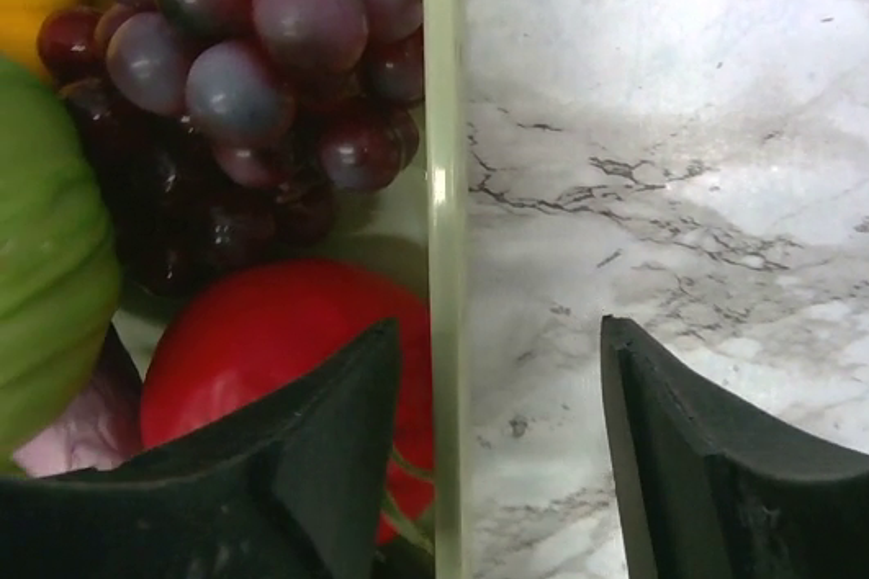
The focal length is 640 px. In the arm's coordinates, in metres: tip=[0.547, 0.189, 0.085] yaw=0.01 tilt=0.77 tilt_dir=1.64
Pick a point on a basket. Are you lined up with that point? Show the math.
Basket: at (413, 241)
Where the gripper would land, going straight down: (522, 289)
Gap right in the image ≈ -0.036 m
Gap up in the image ≈ 0.016 m
Image right, in the arm's axes = (cos(yaw), sin(yaw)) = (cos(0.01), sin(0.01)) = (1.000, 0.010)
Image up, in the arm's axes = (-sin(yaw), cos(yaw)) = (-0.010, 1.000)
Move = gap right · image right + gap up · image up = -0.036 · (1.000, 0.010) + 0.016 · (-0.010, 1.000) = (-0.036, 0.016) m
Goal = tip + move = (0.547, 0.189) + (-0.036, 0.016) = (0.511, 0.205) m
Length of the move = √((-0.036)² + 0.016²) = 0.039 m
Lined up (within 0.02 m)? 0.039 ≥ 0.02, so no
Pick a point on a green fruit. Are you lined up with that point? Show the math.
Green fruit: at (59, 270)
Where the gripper would land, going straight down: (522, 289)
Gap right in the image ≈ -0.076 m
Gap up in the image ≈ 0.021 m
Image right, in the arm's axes = (cos(yaw), sin(yaw)) = (cos(0.01), sin(0.01)) = (1.000, 0.010)
Image up, in the arm's axes = (-sin(yaw), cos(yaw)) = (-0.010, 1.000)
Move = gap right · image right + gap up · image up = -0.076 · (1.000, 0.010) + 0.021 · (-0.010, 1.000) = (-0.076, 0.020) m
Goal = tip + move = (0.547, 0.189) + (-0.076, 0.020) = (0.471, 0.209) m
Length of the move = √((-0.076)² + 0.020²) = 0.079 m
Lined up (within 0.02 m)? 0.079 ≥ 0.02, so no
